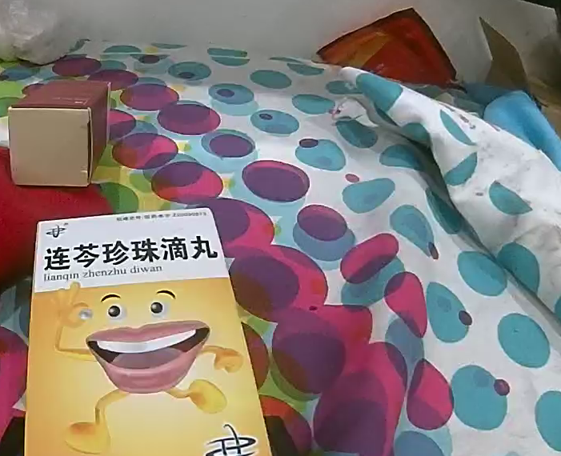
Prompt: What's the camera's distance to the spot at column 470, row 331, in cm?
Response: 16.9 centimeters

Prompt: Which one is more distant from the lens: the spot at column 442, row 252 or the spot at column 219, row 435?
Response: The spot at column 442, row 252

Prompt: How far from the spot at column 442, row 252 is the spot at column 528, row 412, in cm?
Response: 7.3 centimeters

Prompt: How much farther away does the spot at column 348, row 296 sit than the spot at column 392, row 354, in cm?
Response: 3.0 centimeters

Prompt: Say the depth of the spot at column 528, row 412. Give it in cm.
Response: 14.7 centimeters

